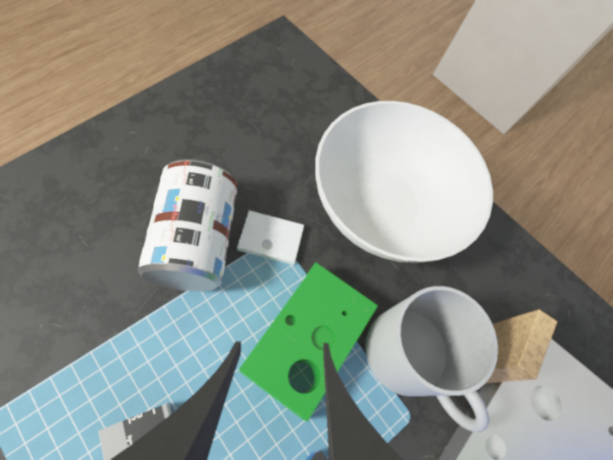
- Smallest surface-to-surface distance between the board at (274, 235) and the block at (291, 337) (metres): 0.019
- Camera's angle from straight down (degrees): 25
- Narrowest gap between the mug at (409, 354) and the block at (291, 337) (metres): 0.010
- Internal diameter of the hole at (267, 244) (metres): 0.012
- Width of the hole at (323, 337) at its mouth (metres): 0.022
